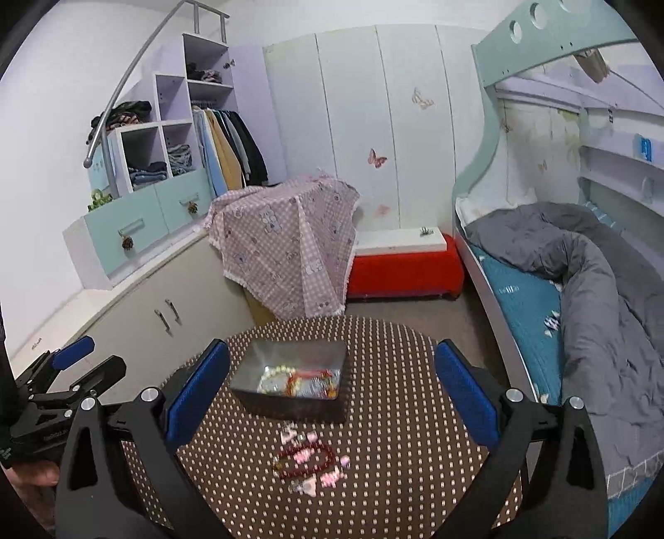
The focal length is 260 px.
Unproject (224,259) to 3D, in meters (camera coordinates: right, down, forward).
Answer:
(-0.514, -0.053, 1.164)

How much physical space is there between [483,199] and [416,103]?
2.480ft

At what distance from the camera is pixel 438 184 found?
1.503 m

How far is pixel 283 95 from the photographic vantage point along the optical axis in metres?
1.399

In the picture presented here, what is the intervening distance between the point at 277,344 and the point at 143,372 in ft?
2.380

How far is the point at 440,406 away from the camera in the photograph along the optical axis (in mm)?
276

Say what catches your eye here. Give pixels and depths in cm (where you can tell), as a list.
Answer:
- grey duvet (601, 290)
- round brown polka-dot table (394, 435): 25.6 cm
- metal tin (290, 404): 27.1 cm
- red bench (407, 265): 145.5 cm

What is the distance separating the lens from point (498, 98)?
3.568ft

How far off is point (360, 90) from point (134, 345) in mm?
1758

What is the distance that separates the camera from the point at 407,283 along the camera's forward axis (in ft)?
4.961

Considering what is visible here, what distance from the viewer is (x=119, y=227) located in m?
0.704

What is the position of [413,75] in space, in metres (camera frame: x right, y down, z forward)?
(0.512, -1.210, 1.186)

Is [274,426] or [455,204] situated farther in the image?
[455,204]

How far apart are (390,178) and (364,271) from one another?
0.635 meters

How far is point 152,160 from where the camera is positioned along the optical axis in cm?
91.6

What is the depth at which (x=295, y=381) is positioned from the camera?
0.352m

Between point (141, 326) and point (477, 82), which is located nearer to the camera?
point (141, 326)

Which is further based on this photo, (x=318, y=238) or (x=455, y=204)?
(x=455, y=204)
